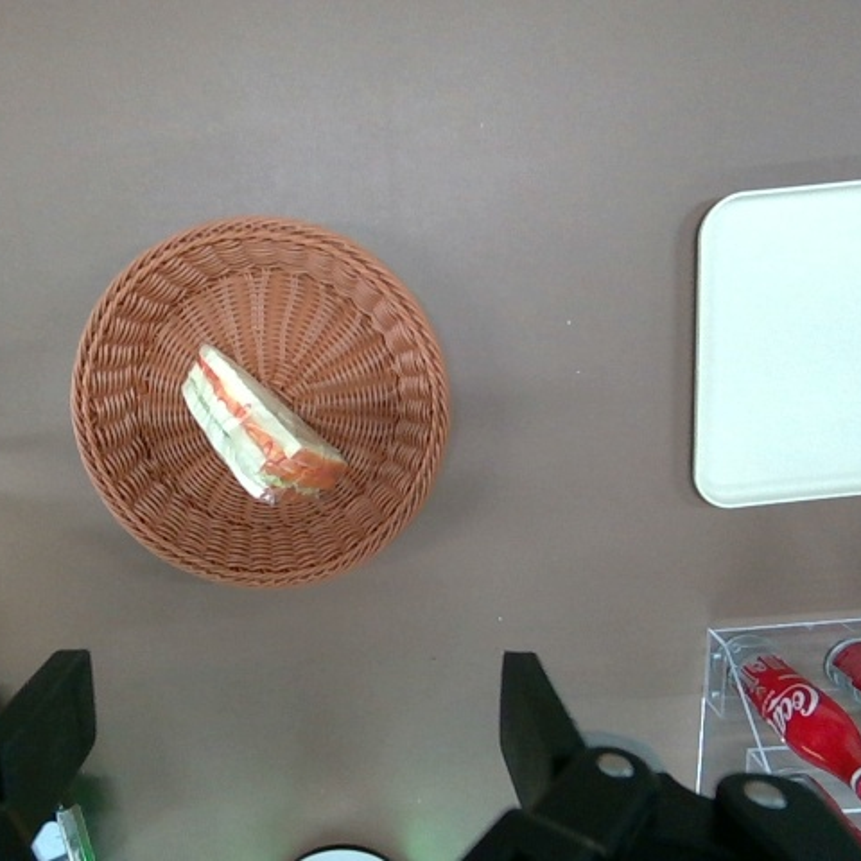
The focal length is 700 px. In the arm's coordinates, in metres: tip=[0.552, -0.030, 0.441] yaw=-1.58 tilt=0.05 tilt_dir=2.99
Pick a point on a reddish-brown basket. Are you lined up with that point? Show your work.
Reddish-brown basket: at (284, 295)
Spot straight below the gripper: (339, 395)
Offset right in the image ≈ -0.043 m
Offset up in the image ≈ 0.083 m
Image right, in the arm's axes = (cos(yaw), sin(yaw)) = (cos(-1.58), sin(-1.58)) = (-0.009, -1.000)
Image up, in the arm's axes = (-sin(yaw), cos(yaw)) = (1.000, -0.009)
Move = offset right × image right + offset up × image up = -0.043 × (-0.009, -1.000) + 0.083 × (1.000, -0.009) = (0.083, 0.042) m
New position = tip + move = (0.552, -0.030) + (0.083, 0.042) = (0.635, 0.012) m
Length of the move = √(0.083² + 0.042²) = 0.093 m
Lined up (within 0.02 m)? 0.093 ≥ 0.02, so no
